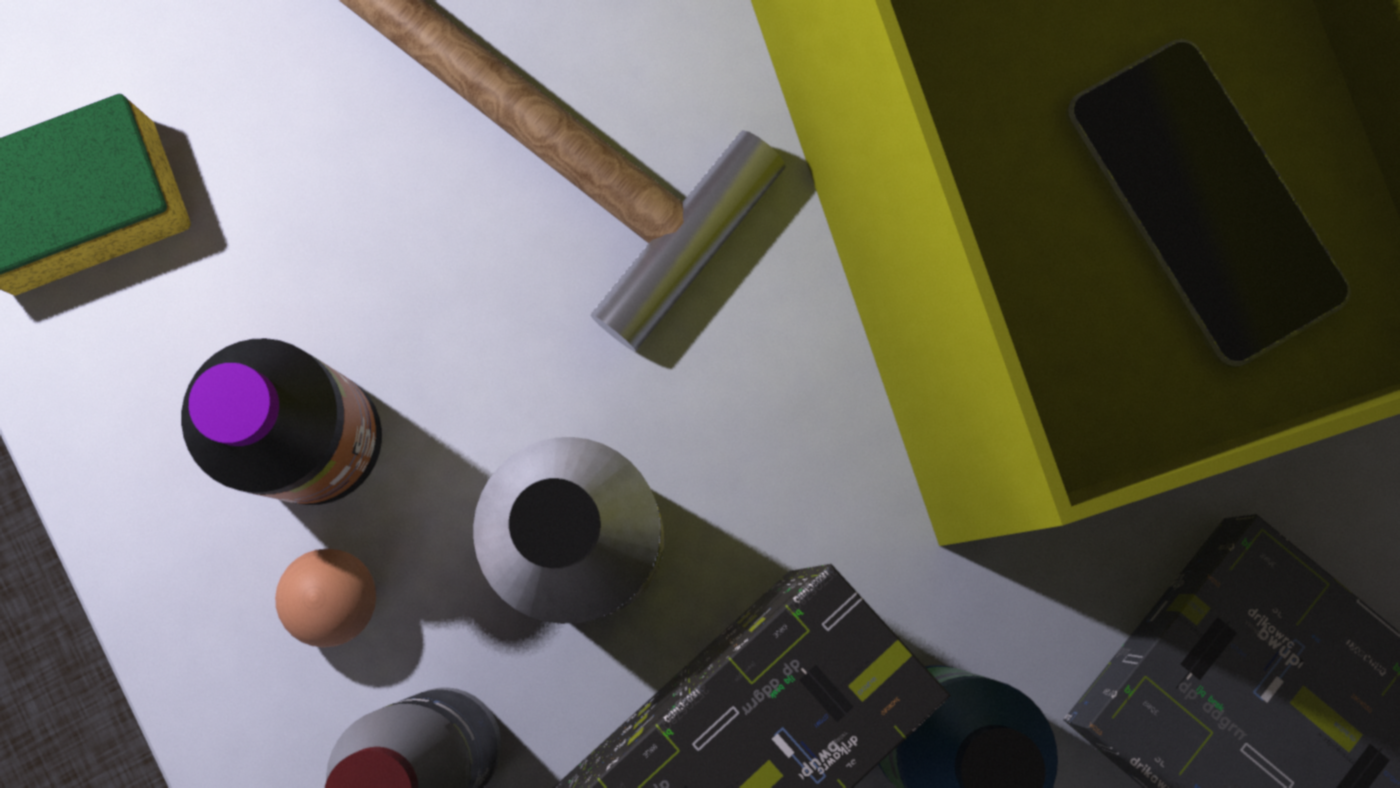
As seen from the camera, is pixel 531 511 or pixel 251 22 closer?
pixel 531 511

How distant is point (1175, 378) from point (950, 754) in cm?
23.3

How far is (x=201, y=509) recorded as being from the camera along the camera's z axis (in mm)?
667

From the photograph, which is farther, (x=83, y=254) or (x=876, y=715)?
(x=83, y=254)

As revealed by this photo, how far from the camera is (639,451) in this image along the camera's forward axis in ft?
2.207

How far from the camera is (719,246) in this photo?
670 mm

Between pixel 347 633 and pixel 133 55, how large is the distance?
295 mm

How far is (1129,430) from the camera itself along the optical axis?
0.673 m

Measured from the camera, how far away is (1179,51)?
2.261 feet

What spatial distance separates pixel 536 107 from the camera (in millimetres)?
667

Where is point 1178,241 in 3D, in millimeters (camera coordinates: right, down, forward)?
(221, -70, 677)

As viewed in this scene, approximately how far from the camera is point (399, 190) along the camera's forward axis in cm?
68.8

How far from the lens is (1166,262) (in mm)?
676

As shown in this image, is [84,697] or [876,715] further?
[84,697]

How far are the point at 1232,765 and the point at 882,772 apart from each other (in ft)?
0.485

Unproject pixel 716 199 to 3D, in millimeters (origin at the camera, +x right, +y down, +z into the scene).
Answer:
(7, -88, 662)

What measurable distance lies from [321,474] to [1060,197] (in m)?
0.358
